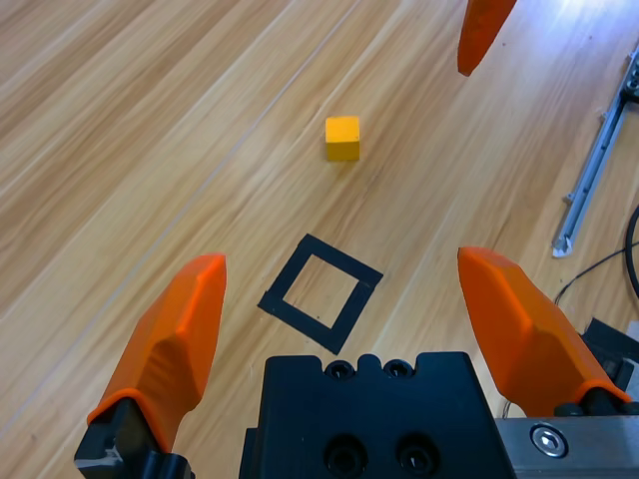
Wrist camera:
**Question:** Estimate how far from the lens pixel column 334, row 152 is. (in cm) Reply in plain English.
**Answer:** The depth of pixel column 334, row 152 is 48.6 centimeters.

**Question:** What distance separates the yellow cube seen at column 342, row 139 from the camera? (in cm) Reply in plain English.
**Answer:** The estimated depth of the yellow cube seen at column 342, row 139 from the camera is 46.9 centimeters.

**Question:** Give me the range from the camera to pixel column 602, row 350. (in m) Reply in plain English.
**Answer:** The distance from the camera to pixel column 602, row 350 is 0.378 meters.

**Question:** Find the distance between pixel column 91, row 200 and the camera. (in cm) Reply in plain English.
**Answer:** The camera is separated from pixel column 91, row 200 by 51.6 centimeters.

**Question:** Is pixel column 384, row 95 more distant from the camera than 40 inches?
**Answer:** no

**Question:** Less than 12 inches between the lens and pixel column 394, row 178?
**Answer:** no

